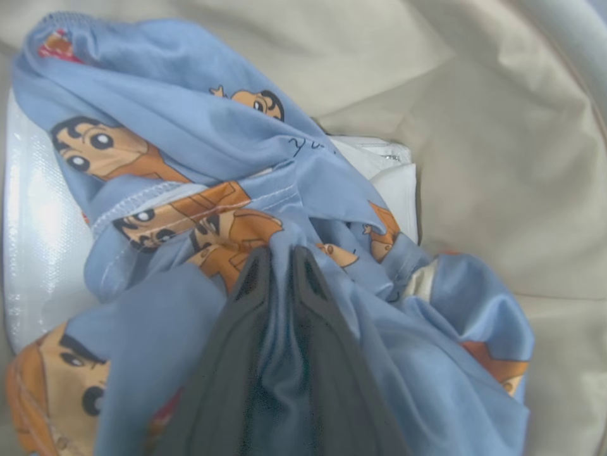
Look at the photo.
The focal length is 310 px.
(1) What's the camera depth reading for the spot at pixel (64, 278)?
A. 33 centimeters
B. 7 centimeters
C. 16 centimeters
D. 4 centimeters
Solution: C. 16 centimeters
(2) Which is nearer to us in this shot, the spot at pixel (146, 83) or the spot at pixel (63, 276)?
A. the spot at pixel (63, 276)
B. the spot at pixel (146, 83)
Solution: B. the spot at pixel (146, 83)
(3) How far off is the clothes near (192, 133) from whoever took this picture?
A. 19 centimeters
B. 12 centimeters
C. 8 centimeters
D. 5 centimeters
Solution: B. 12 centimeters
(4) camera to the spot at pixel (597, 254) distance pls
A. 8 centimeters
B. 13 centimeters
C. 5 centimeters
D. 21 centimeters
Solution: B. 13 centimeters
